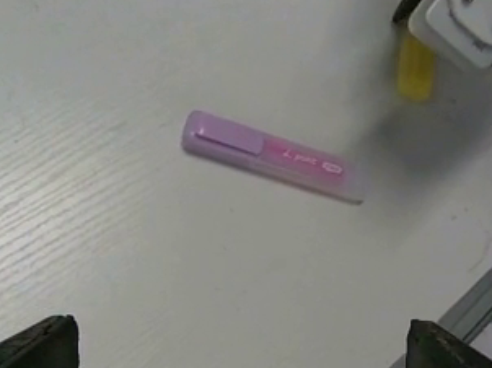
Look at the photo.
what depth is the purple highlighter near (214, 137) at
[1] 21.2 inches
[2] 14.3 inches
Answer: [2] 14.3 inches
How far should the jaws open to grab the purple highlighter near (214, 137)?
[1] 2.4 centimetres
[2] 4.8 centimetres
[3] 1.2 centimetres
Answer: [1] 2.4 centimetres
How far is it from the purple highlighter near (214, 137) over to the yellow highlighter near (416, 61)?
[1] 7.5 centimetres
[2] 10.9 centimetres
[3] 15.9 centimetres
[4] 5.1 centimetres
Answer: [3] 15.9 centimetres
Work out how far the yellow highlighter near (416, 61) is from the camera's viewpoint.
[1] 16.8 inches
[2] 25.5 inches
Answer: [1] 16.8 inches
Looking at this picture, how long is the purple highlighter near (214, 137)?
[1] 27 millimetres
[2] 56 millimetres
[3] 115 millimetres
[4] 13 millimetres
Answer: [3] 115 millimetres
